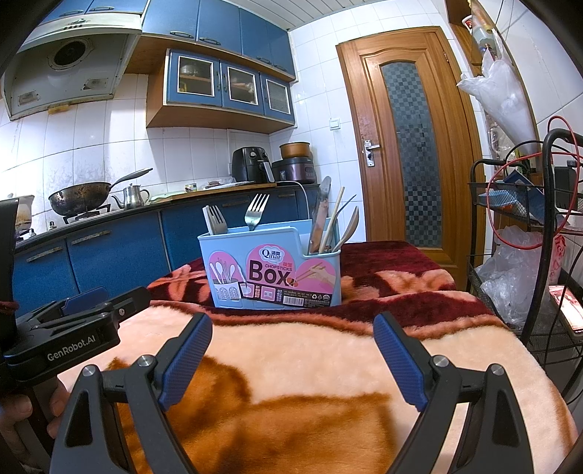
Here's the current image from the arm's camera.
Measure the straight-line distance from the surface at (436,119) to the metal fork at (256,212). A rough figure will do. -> Roughly 139 centimeters.
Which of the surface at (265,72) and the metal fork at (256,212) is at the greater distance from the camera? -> It would be the surface at (265,72).
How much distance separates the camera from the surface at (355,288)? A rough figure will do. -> The depth is 32 centimeters.
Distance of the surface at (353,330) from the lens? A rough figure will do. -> Approximately 21 centimeters.
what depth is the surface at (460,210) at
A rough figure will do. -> Somewhere near 111 centimeters.
